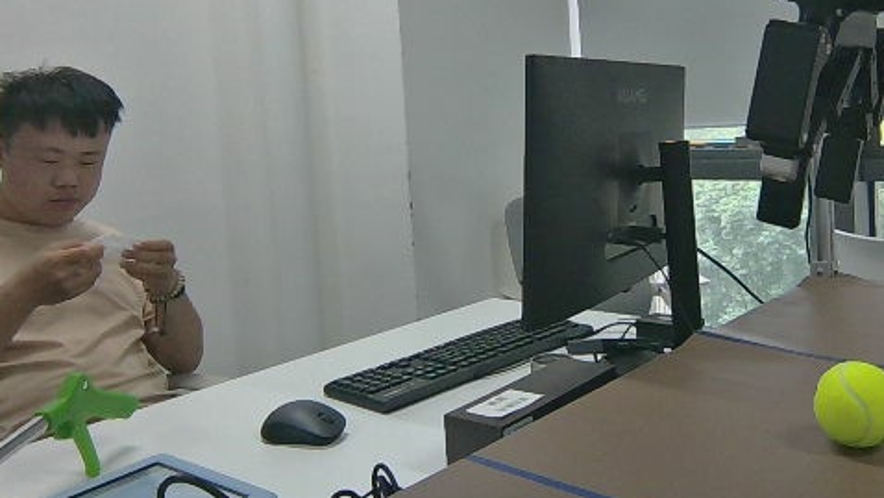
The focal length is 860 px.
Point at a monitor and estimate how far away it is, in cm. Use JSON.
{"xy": [607, 160], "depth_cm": 111.6}
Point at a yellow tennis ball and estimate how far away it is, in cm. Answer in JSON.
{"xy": [857, 397], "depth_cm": 67.5}
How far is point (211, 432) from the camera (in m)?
1.08
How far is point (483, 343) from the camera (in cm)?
137.2
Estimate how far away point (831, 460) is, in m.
0.67
